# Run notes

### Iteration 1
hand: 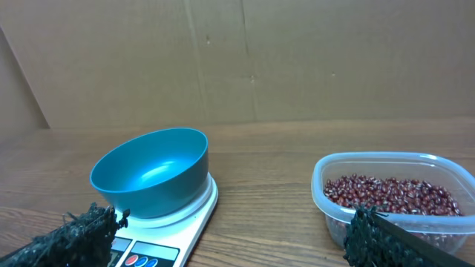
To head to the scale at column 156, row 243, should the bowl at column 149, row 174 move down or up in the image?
Down

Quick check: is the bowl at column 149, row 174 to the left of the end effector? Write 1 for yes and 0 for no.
1

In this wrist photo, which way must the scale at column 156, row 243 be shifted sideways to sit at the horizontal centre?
Right


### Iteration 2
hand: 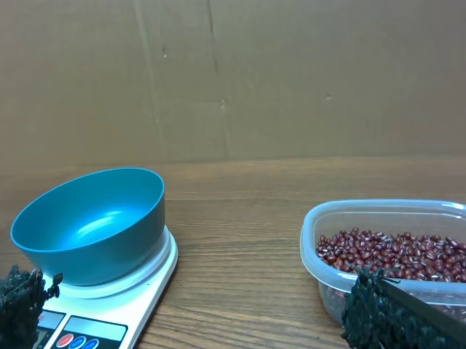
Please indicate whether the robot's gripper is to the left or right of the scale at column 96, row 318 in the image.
Right

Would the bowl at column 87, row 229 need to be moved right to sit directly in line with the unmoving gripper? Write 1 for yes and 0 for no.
1

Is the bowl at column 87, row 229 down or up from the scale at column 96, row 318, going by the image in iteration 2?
Up

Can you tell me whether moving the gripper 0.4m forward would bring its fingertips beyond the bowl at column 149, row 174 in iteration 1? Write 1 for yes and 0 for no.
1

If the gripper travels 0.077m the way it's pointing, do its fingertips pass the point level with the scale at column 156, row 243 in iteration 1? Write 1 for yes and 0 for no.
0

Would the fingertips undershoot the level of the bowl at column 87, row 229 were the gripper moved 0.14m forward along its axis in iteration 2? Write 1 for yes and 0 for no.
1

